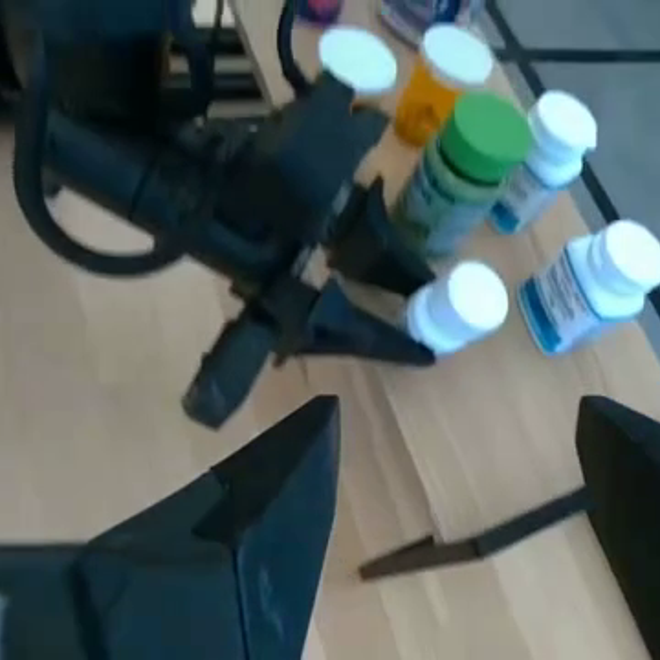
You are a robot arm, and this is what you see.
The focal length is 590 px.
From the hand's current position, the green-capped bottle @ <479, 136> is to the right.
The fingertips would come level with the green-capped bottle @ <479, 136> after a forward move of 207 mm.
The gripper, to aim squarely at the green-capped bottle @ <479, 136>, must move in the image up.
